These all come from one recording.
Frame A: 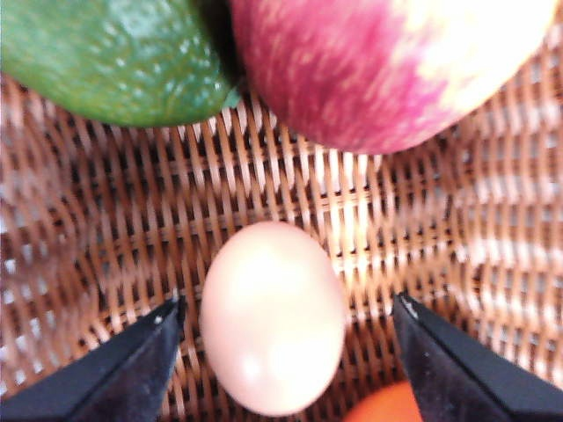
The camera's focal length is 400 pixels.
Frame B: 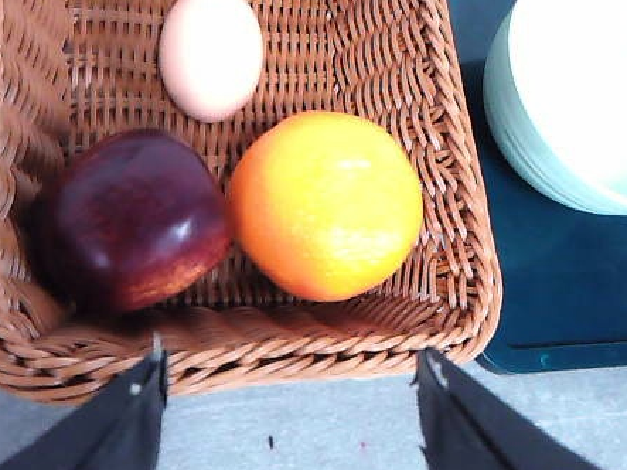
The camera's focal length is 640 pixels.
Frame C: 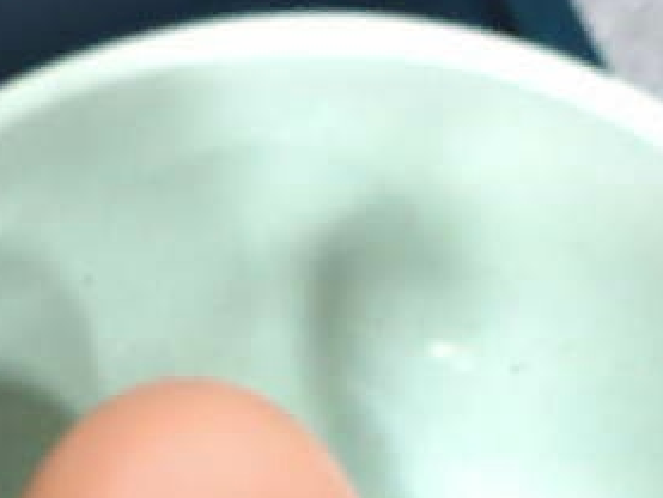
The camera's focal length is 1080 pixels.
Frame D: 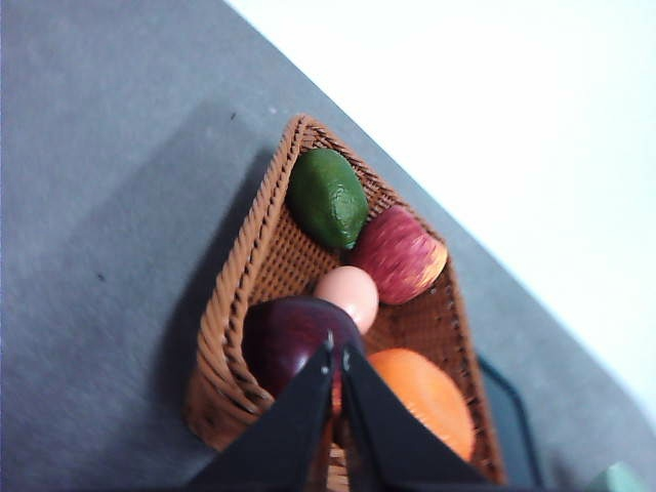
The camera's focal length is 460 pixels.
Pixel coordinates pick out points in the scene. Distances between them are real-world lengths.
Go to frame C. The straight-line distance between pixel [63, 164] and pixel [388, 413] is 67 mm.
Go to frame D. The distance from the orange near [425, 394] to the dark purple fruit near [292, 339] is 85 mm.
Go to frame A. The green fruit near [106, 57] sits 88 mm from the camera.
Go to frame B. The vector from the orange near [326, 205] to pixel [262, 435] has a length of 108 mm.
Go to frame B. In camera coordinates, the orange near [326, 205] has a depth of 236 mm.
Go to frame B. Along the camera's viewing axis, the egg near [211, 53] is 261 mm out.
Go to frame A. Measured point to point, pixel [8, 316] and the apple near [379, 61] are 117 mm apart.
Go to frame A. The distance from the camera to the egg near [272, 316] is 107 mm.
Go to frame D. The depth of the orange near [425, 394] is 242 mm.
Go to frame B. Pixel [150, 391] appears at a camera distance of 111 mm.
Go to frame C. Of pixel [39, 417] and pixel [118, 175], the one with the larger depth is pixel [39, 417].
